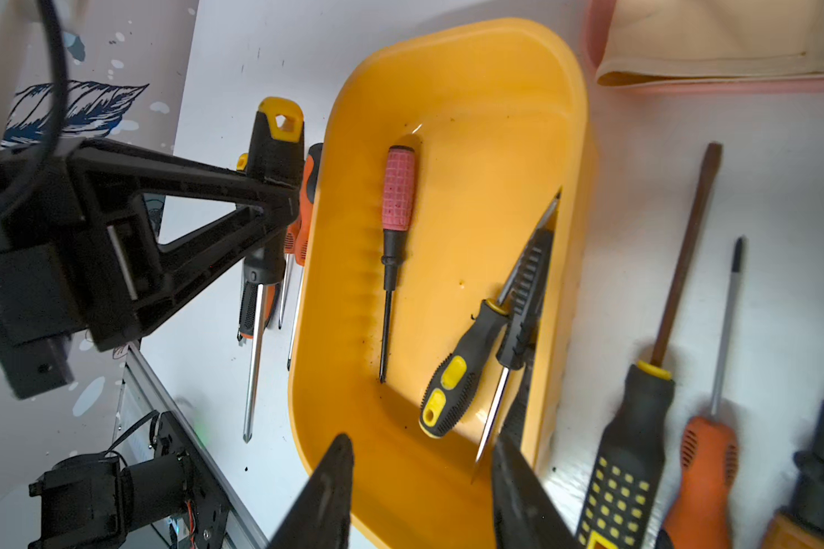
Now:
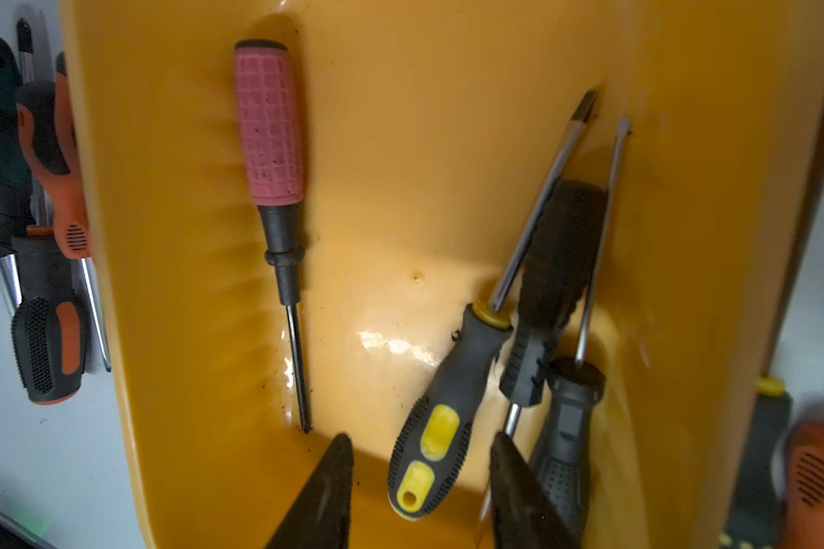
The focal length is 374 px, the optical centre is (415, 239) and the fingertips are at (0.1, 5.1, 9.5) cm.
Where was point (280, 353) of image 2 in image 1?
[377, 325]
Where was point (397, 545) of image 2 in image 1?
[414, 467]
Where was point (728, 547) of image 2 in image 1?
[616, 475]
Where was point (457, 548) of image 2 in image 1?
[458, 481]
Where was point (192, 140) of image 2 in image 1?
[360, 190]
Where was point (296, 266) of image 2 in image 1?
[396, 268]
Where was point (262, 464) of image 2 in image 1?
[351, 394]
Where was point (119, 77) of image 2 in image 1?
[340, 157]
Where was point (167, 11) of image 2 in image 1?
[364, 131]
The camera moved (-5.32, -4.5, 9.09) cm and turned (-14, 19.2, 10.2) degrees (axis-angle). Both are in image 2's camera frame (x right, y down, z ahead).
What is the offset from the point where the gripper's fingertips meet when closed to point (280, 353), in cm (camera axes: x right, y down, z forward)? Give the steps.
In image 1: (377, 325)
Lens distortion: small
Corrected for the turn = (377, 325) rotated by (14, -19.2, -10.2) degrees = (253, 253)
Shift in y = 253 - 353 = -100 px
Pixels from centre = 253 - 239 = 14 px
Depth = (focal length * move down - pixels from centre * move ahead) / shift = (374 * (-4.5) - 14 * 9.09) / (-100) = (-1683 - 127.26) / (-100) = -1810.26 / (-100) = 18.1 cm
Right of the camera ≈ -6.5 cm
Down from the camera ≈ 5.2 cm
Offset = (right, down, depth) - fingertips = (-6.5, 5.2, 18.1) - (0.1, 5.1, 9.5) = (-6.6, 0.1, 8.6) cm
Would closing now pinch that exact spot? no
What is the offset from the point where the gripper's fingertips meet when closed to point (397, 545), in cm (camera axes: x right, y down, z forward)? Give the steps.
In image 1: (414, 467)
Lens distortion: small
Corrected for the turn = (414, 467) rotated by (14, -19.2, -10.2) degrees = (322, 370)
Shift in y = 370 - 545 = -175 px
Pixels from centre = 370 - 239 = 131 px
Depth = (focal length * move down - pixels from centre * move ahead) / shift = (374 * (-4.5) - 131 * 9.09) / (-175) = (-1683 - 1190.79) / (-175) = -2873.79 / (-175) = 16.4 cm
Right of the camera ≈ -0.8 cm
Down from the camera ≈ 12.6 cm
Offset = (right, down, depth) - fingertips = (-0.8, 12.6, 16.4) - (0.1, 5.1, 9.5) = (-0.9, 7.5, 6.9) cm
Would closing now pinch that exact spot? no
